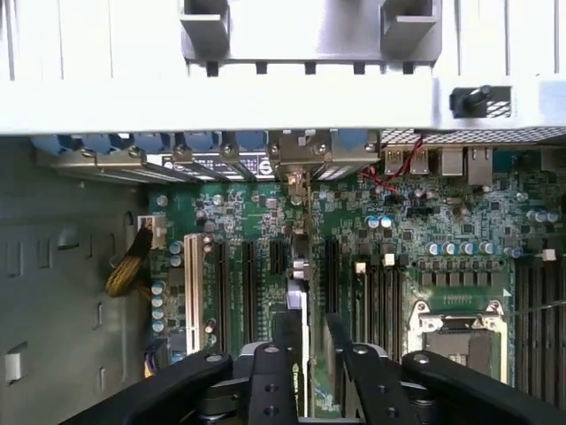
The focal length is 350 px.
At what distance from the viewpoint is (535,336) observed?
0.260 meters

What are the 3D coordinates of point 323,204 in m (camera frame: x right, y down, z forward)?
(0.030, -0.009, 0.260)

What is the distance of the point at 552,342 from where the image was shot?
0.260 metres

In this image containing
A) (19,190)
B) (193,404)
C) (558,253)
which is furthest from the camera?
(558,253)

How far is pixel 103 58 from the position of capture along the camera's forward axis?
0.899 ft

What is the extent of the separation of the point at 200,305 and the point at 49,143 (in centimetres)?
15.3

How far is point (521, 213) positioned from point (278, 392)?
0.257 metres

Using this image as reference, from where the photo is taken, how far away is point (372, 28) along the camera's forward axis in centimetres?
26.9

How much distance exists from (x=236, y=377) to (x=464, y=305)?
0.727 feet

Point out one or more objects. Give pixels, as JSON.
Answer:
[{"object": "gpu", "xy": [302, 288]}]

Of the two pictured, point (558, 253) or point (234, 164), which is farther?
point (558, 253)

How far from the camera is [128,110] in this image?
10.7 cm

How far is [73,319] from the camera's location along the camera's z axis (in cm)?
17.9

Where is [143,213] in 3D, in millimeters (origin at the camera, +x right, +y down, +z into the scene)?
(-105, -2, 264)

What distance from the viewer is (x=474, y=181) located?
23.0 centimetres

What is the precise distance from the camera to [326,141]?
0.148m

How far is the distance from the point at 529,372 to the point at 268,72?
30.6cm

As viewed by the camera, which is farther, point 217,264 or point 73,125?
point 217,264
